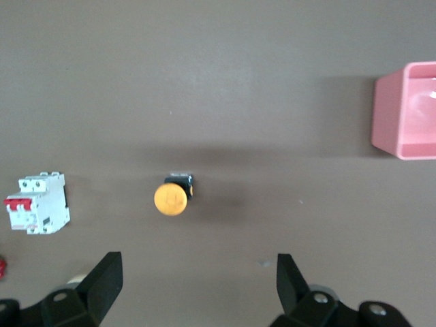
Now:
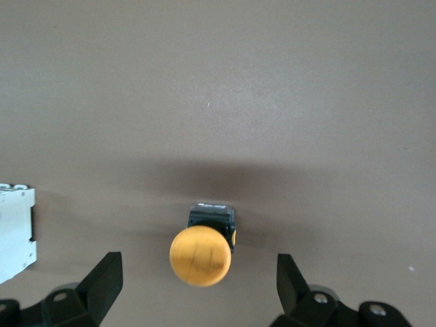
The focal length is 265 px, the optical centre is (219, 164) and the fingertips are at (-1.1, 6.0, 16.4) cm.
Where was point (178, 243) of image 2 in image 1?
[158, 193]
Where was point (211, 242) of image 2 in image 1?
[175, 191]
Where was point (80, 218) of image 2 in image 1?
[96, 190]
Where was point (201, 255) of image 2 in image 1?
[170, 198]
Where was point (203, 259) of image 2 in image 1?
[171, 200]
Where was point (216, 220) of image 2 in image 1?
[180, 181]
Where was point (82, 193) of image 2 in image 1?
[96, 174]
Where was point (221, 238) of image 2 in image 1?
[181, 189]
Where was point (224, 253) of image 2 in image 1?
[182, 196]
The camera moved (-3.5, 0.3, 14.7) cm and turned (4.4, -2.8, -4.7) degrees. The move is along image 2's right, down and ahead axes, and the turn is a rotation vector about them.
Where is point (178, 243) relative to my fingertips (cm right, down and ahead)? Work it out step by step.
Same point in image 1: (158, 193)
Lens distortion: small
With the camera's turn undone = (158, 193) rotated by (-4.4, 2.8, 4.7) degrees = (168, 209)
Parallax in y = 209 - 243 = -34 px
Pixels from centre = 209 - 164 = 45 px
Depth = (focal length * move down - pixels from centre * move ahead) / parallax = (265 * 0.3 - 45 * 14.7) / (-34) = (79.5 - 661.5) / (-34) = -582 / (-34) = 17.1 cm
Right of the camera = (x - centre x) * depth / focal length = (178 - 219) * 17.1 / 265 = -2.6 cm
Down from the camera = (y - centre y) * depth / focal length = (243 - 164) * 17.1 / 265 = 5.1 cm
Offset = (right, down, depth) - fingertips = (-2.6, 5.1, 17.1) - (-1.1, 6.0, 16.4) = (-1.5, -0.9, 0.7) cm
Would the fingertips close on that exact spot? maybe
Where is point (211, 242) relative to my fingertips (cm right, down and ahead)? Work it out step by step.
Same point in image 1: (175, 191)
Lens distortion: small
With the camera's turn undone = (175, 191) rotated by (-4.4, 2.8, 4.7) degrees = (185, 208)
Parallax in y = 208 - 242 = -34 px
Pixels from centre = 208 - 164 = 44 px
Depth = (focal length * move down - pixels from centre * move ahead) / parallax = (265 * 0.3 - 44 * 14.7) / (-34) = (79.5 - 646.8) / (-34) = -567.3 / (-34) = 16.7 cm
Right of the camera = (x - centre x) * depth / focal length = (211 - 219) * 16.7 / 265 = -0.5 cm
Down from the camera = (y - centre y) * depth / focal length = (242 - 164) * 16.7 / 265 = 4.9 cm
Offset = (right, down, depth) - fingertips = (-0.5, 4.9, 16.7) - (-1.1, 6.0, 16.4) = (0.6, -1.1, 0.3) cm
Would the fingertips close on that exact spot? yes
